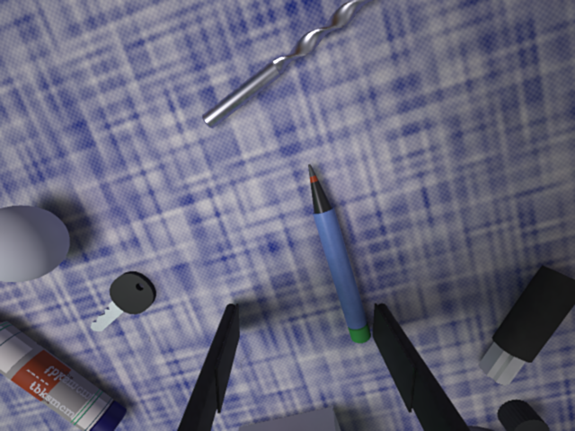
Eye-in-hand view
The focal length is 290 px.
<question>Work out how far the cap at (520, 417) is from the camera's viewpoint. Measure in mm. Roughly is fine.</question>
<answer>138mm</answer>
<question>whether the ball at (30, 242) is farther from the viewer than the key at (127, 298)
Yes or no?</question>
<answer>no</answer>
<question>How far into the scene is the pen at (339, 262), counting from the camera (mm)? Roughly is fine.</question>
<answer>124mm</answer>
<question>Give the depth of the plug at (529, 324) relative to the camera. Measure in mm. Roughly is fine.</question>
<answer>124mm</answer>
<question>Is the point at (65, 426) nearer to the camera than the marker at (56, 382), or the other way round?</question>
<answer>the marker at (56, 382)</answer>
